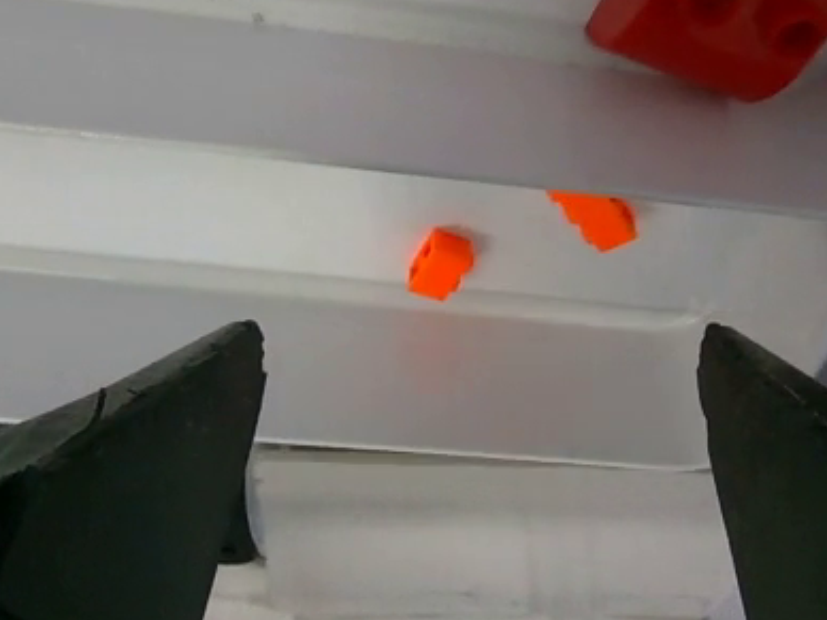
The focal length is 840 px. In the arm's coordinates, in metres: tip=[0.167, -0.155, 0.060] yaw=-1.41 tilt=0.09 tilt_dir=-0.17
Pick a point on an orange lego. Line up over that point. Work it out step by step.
Orange lego: at (444, 260)
Spot straight below the gripper: (478, 171)
Gap right in the image ≈ -0.009 m
Gap up in the image ≈ -0.024 m
Image right, in the arm's axes = (cos(yaw), sin(yaw)) = (cos(-1.41), sin(-1.41)) = (0.160, -0.987)
Image up, in the arm's axes = (-sin(yaw), cos(yaw)) = (0.987, 0.160)
Move = gap right × image right + gap up × image up = -0.009 × (0.160, -0.987) + (-0.024) × (0.987, 0.160) = (-0.025, 0.005) m
Target = tip + move = (0.167, -0.155) + (-0.025, 0.005) = (0.142, -0.150) m
Distance to move = √((-0.025)² + 0.005²) = 0.025 m
Lined up to begin with (within 0.02 m)? 0.025 ≥ 0.02, so no
